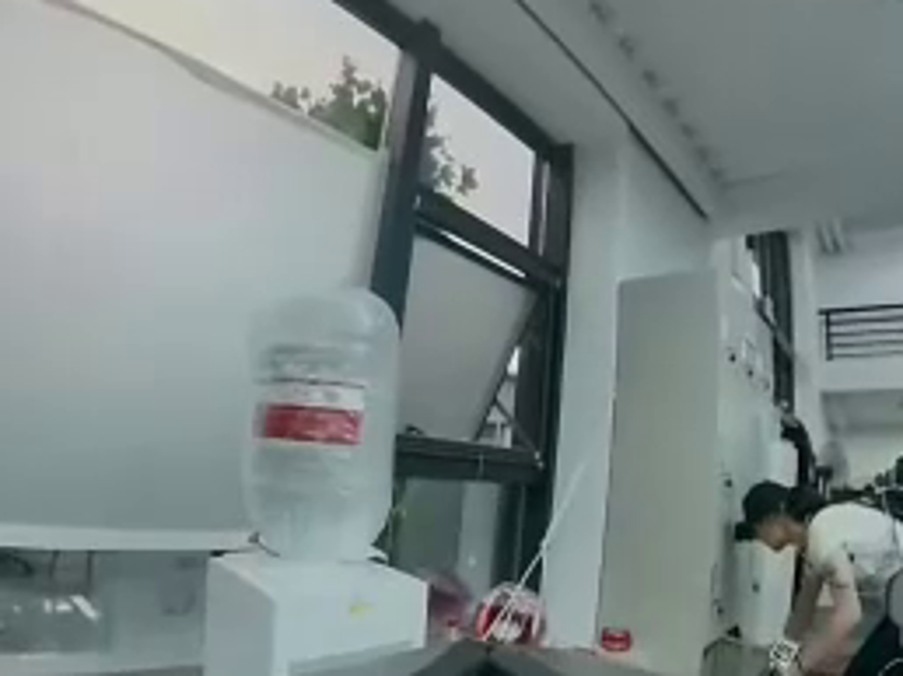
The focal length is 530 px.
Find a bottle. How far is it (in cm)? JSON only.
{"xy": [323, 429], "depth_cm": 81.5}
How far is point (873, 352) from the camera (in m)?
6.525
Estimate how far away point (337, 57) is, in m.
1.517
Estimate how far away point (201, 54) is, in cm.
117.6
